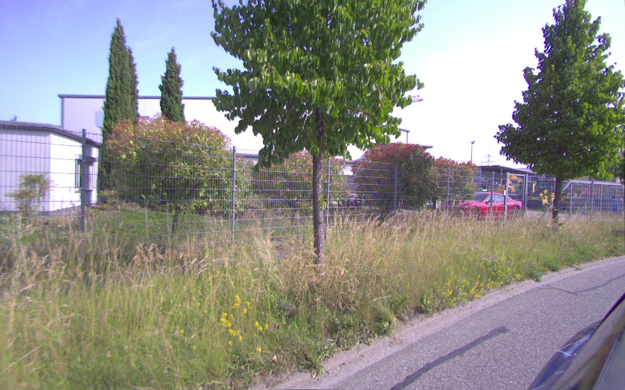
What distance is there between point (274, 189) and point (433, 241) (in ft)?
13.0

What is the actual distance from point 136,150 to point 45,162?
7021 mm

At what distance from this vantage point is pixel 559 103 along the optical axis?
8.00m

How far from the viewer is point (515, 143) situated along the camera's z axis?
29.7 ft

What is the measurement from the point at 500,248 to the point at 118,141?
744 cm

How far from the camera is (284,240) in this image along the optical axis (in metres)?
7.36

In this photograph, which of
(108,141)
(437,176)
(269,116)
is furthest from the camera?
(437,176)

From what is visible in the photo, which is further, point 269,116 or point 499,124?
point 499,124

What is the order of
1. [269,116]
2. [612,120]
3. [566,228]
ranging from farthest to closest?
1. [566,228]
2. [612,120]
3. [269,116]

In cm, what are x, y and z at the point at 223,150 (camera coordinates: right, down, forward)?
(-170, -79, 646)

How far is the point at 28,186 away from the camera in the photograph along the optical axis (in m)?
9.51

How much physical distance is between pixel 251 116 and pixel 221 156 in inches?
98.2

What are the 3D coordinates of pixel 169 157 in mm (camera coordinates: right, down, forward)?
(-2608, -606, 6068)

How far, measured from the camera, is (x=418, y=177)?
999cm

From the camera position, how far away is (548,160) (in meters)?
8.88

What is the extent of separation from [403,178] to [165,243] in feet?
22.3

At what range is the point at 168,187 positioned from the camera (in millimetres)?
6396

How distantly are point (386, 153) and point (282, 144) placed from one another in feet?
20.6

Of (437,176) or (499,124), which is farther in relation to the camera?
(437,176)

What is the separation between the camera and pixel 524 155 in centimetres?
916

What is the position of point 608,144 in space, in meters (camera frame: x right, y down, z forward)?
(7.29, -1.10, 7.85)

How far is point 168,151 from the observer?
643 cm

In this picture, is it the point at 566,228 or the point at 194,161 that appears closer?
the point at 194,161
